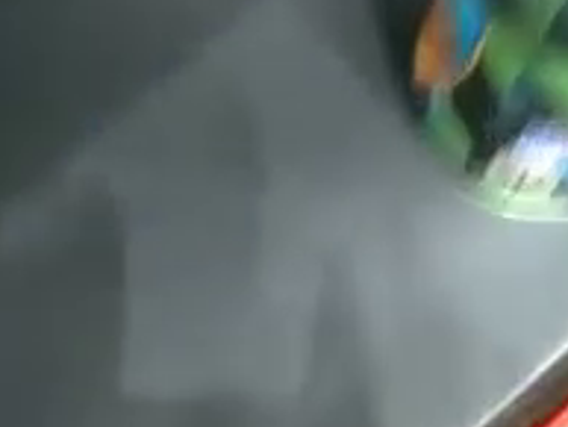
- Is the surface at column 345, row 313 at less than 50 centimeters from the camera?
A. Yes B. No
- A. Yes
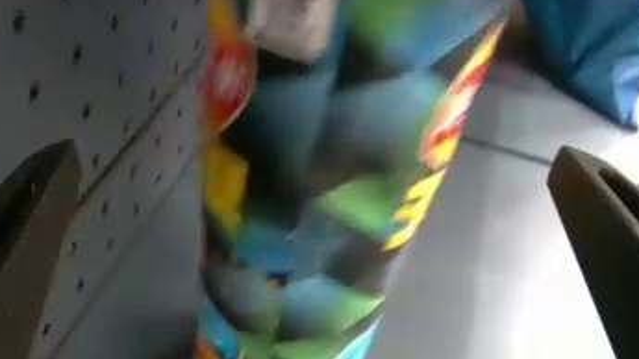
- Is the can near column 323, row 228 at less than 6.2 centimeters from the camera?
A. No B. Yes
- A. No
